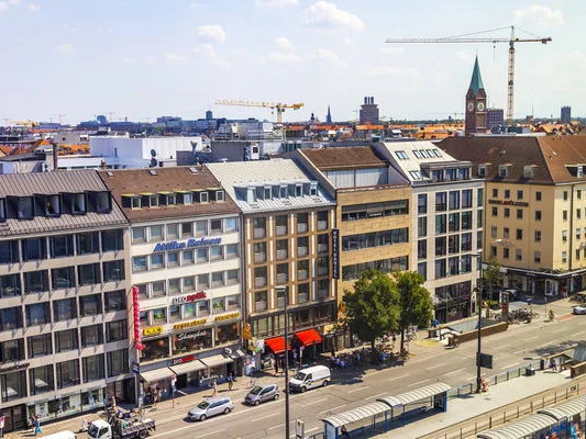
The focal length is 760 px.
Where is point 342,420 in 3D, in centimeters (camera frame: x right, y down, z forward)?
(360, 1467, 5510)

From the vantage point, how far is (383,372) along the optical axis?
3047 inches

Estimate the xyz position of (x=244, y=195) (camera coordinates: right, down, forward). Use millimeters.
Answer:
(-4934, -2409, 77246)

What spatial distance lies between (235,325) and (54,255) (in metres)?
20.3

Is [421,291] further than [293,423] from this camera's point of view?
Yes

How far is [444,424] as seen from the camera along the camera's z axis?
2386 inches

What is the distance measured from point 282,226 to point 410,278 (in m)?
14.4

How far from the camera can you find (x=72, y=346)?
6524cm

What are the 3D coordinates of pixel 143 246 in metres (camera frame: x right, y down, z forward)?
(-13.67, 2.46, 69.24)

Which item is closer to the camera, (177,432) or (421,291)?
(177,432)

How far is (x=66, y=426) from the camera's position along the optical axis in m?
63.9

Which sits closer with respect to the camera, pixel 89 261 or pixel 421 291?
pixel 89 261

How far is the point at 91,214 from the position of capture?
66737mm

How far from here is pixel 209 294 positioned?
7374 cm

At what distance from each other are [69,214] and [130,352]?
13.7 meters

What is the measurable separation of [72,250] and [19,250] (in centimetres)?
445

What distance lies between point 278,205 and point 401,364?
2119cm

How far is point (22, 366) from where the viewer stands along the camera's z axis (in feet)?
205

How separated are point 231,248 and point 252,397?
49.9 ft

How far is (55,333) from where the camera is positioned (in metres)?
64.2

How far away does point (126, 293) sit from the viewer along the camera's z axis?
68.0 meters
